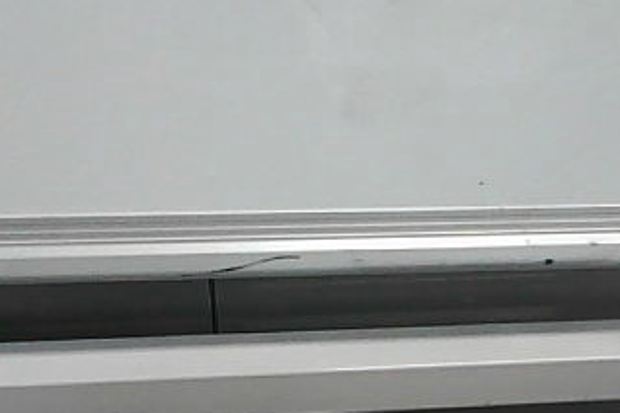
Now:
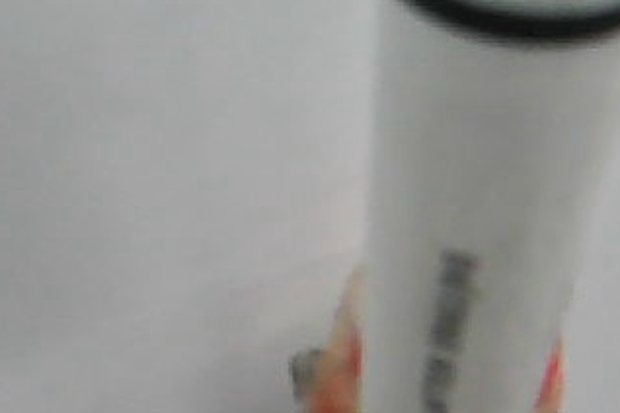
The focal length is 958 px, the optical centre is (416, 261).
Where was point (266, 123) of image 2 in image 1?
out of view
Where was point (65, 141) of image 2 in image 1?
out of view
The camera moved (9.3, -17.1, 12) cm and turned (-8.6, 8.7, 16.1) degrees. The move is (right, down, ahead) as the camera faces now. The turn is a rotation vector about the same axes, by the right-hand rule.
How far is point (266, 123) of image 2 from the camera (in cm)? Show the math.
Match in image 1: out of view, so can't triangulate
Estimated depth ≈ 9.8 cm
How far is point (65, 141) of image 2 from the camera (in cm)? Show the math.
Match in image 1: out of view, so can't triangulate
Estimated depth ≈ 9.0 cm
